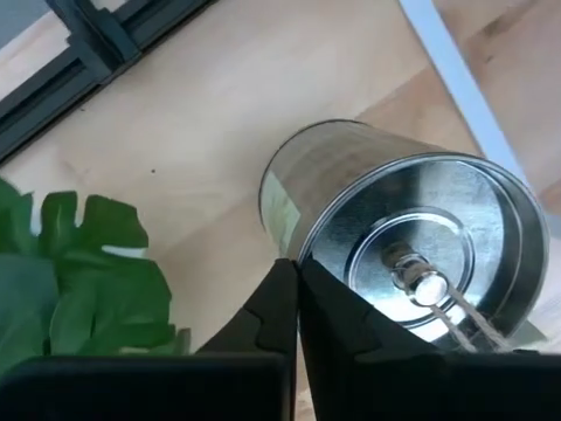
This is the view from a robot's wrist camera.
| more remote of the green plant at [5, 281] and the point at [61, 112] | The point at [61, 112]. |
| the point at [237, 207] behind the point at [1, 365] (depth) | 12.4 centimeters. |
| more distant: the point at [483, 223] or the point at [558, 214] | The point at [558, 214]. |
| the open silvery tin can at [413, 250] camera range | 12.6 centimeters. |
